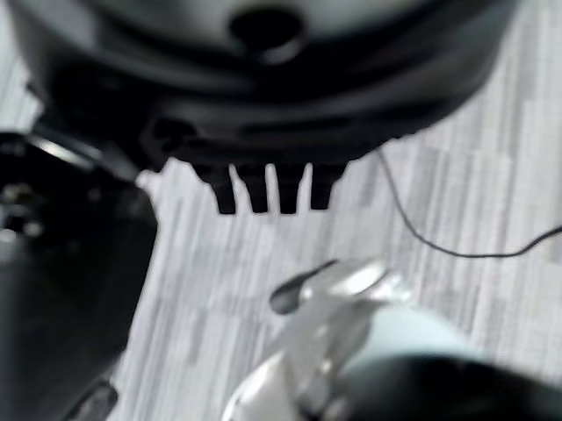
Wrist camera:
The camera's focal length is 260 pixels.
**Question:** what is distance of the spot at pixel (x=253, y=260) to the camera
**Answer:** 64.5 cm.

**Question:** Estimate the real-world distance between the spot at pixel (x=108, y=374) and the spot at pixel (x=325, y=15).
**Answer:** 13.2 cm.

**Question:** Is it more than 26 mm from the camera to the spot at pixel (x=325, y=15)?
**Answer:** Yes.

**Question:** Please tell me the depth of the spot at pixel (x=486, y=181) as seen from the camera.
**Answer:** 65.9 cm.

